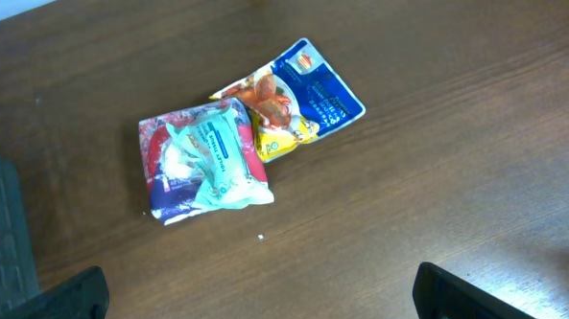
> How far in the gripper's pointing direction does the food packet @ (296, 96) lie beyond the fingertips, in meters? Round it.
That'd be 0.35 m.
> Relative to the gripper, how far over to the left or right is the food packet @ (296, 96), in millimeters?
Approximately 45 mm to the right.
